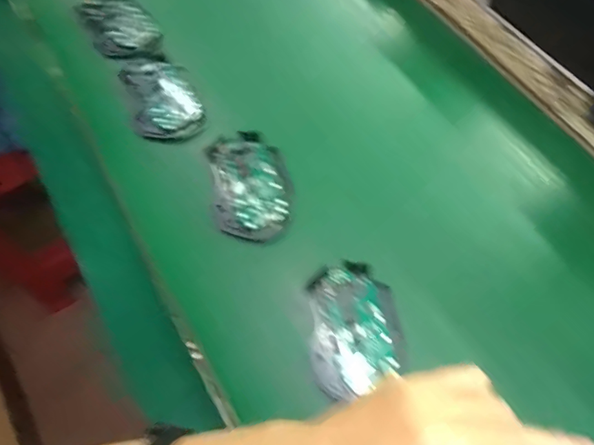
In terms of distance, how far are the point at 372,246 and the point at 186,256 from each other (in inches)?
16.19

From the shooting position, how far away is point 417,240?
3.456 feet

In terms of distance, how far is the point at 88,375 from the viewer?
4.709ft

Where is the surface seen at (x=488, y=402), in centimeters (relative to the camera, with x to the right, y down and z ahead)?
(9.7, 9.2, 23.1)

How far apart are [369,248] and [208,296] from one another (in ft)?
1.222

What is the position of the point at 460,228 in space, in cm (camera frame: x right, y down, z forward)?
(36.4, 1.4, 101.8)

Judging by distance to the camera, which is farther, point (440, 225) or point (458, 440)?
point (440, 225)

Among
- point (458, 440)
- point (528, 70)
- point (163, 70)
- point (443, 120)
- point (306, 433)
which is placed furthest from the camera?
point (443, 120)

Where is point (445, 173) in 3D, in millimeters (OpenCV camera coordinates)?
(325, -106, 1006)

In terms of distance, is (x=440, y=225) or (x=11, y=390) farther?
(x=11, y=390)

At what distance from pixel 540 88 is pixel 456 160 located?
51.2 cm

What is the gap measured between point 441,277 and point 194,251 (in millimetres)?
548

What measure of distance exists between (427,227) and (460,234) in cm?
7.4

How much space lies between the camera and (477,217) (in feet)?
3.294

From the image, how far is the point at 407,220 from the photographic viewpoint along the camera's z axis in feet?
3.467

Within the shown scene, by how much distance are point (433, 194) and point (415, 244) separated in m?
0.122

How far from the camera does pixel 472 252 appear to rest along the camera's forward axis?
1.008 m

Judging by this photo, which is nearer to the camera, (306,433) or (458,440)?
(458,440)

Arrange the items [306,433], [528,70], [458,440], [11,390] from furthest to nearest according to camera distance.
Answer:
[11,390]
[528,70]
[306,433]
[458,440]

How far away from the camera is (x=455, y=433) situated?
22.3cm

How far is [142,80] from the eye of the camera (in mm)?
546

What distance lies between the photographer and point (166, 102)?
52.6cm

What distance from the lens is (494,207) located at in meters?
0.992
